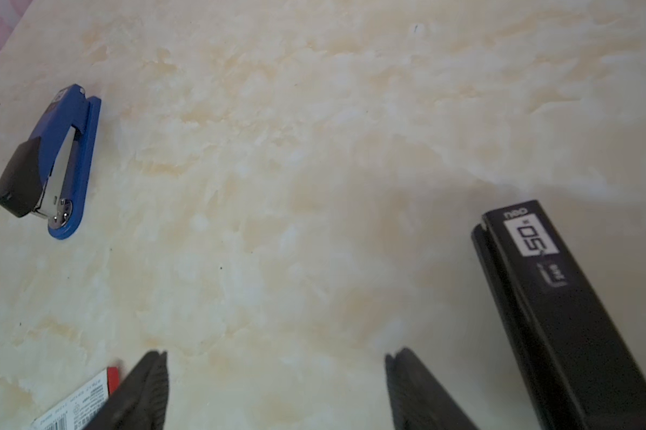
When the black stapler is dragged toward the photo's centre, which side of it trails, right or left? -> Right
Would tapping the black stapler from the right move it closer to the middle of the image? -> Yes
